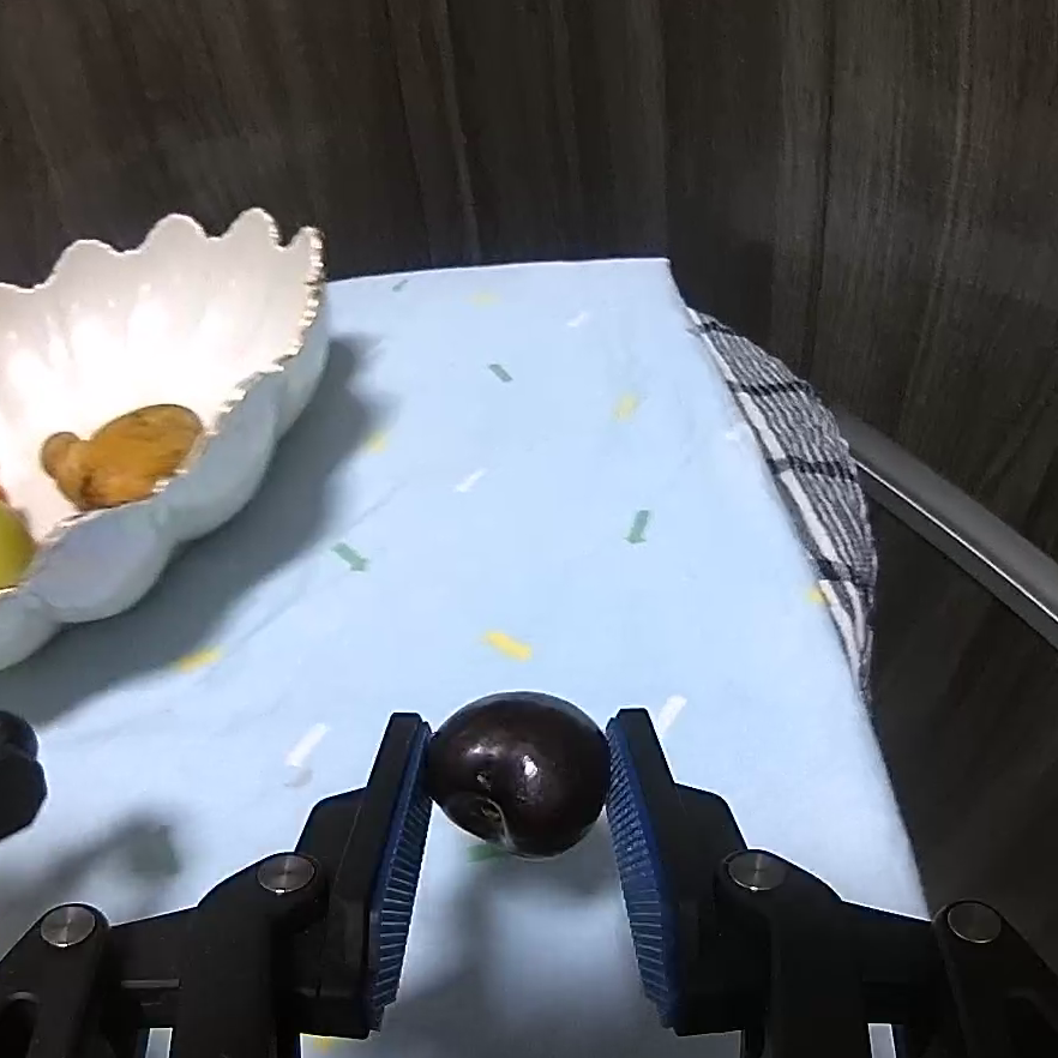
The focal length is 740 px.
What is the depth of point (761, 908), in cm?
7.1
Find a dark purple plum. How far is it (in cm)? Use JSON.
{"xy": [515, 764], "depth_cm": 10.8}
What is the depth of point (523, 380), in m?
0.303
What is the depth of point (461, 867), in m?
0.161
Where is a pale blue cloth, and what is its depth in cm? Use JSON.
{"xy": [521, 484], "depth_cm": 25.6}
